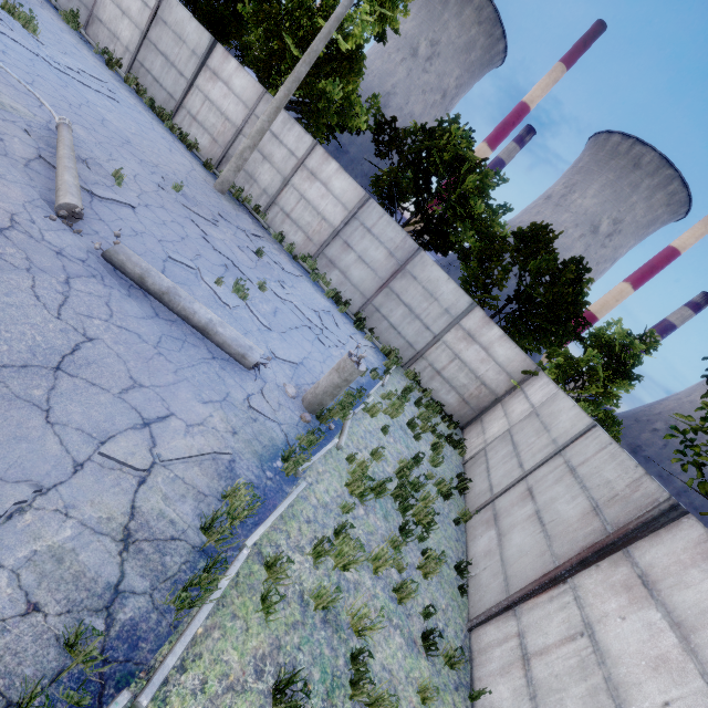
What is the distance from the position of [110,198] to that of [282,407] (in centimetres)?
557

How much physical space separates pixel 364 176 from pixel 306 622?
8257 cm

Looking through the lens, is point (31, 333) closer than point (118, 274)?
Yes

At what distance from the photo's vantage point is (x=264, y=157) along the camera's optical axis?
14.3m

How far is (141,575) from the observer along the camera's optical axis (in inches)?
125

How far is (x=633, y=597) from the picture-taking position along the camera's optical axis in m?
4.34

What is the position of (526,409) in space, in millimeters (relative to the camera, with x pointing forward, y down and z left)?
(11109, 1753, -5398)

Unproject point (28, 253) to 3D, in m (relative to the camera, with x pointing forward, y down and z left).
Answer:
(4.82, -1.36, 4.44)

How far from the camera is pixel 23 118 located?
7152 millimetres

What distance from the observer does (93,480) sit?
11.3 feet

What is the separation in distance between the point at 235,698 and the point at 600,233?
281 ft

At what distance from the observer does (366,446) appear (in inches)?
306

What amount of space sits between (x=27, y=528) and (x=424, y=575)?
17.9 ft

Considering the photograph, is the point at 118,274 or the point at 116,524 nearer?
the point at 116,524

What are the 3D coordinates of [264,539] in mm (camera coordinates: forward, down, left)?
(4340, 2272, 1092)

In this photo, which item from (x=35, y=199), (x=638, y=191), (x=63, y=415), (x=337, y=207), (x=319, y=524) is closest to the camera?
(x=63, y=415)

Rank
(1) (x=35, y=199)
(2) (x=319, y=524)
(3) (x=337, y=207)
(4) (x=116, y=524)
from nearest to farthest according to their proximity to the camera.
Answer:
(4) (x=116, y=524) < (2) (x=319, y=524) < (1) (x=35, y=199) < (3) (x=337, y=207)

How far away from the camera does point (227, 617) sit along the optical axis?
344 cm

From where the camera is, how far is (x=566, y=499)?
641 cm

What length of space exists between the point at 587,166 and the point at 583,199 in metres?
7.42

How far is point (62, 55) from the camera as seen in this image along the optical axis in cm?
1151

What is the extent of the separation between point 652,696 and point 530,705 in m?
1.40

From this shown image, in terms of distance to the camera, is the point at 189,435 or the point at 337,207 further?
the point at 337,207
